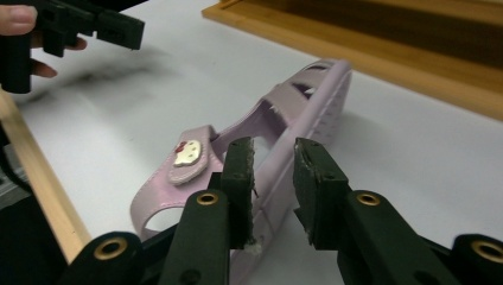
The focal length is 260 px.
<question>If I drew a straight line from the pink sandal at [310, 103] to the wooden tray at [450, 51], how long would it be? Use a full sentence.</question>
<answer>Measured point to point, the pink sandal at [310, 103] and the wooden tray at [450, 51] are 22.7 centimetres apart.</answer>
